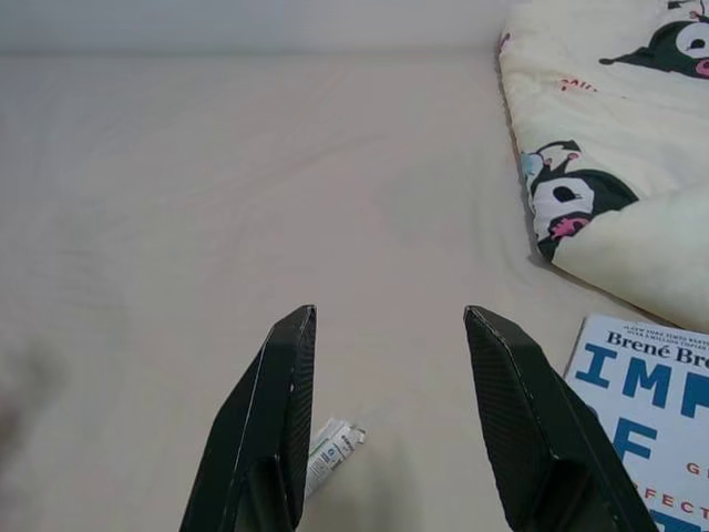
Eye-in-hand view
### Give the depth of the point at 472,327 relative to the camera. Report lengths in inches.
Roughly 4.3 inches.

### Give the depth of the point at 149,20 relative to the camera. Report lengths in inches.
Roughly 33.6 inches.

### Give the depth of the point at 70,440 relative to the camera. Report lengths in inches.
Roughly 14.6 inches.

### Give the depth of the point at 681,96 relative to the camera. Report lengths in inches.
Roughly 23.6 inches.

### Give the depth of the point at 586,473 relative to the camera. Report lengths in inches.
Roughly 2.6 inches.

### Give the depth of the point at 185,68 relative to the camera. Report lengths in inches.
Roughly 33.4 inches.

